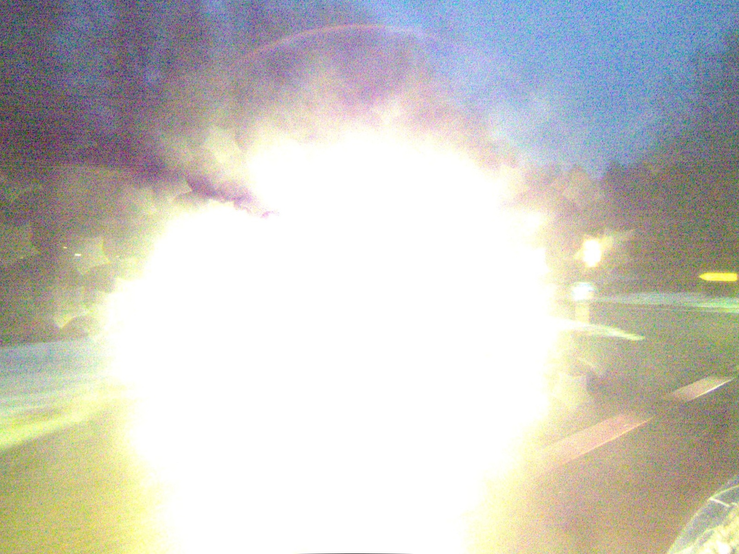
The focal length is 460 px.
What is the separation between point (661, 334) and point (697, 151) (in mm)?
26508

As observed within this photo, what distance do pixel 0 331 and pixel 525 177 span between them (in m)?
53.0

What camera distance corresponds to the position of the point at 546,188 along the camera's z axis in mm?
60556

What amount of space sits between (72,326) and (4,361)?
6918 mm

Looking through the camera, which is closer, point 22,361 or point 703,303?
point 22,361

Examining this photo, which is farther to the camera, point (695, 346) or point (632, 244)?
point (632, 244)

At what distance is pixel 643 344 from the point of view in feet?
32.4

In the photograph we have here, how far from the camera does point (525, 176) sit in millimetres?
54531

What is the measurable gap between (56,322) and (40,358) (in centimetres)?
687

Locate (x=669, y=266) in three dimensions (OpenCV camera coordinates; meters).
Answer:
(20.31, -0.69, 31.67)

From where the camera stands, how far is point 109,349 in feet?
25.7

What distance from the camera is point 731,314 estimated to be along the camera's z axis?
17.6m

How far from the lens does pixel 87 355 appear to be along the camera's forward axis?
7.37 metres

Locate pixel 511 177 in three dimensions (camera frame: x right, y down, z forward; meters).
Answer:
(14.35, -9.80, 46.96)

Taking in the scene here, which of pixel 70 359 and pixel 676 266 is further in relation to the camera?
pixel 676 266

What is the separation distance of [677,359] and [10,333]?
47.6ft

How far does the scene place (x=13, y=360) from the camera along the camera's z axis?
6621 millimetres

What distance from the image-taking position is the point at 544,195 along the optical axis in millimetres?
54264

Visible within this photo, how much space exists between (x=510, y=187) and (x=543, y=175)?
2181 cm

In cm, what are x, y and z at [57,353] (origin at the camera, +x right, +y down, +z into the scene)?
(-509, 120, 736)

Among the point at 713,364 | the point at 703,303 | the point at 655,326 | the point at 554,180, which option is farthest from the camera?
the point at 554,180

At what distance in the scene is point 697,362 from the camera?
25.3 feet

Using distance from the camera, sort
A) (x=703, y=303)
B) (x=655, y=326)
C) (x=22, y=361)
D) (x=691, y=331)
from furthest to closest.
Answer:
1. (x=703, y=303)
2. (x=655, y=326)
3. (x=691, y=331)
4. (x=22, y=361)
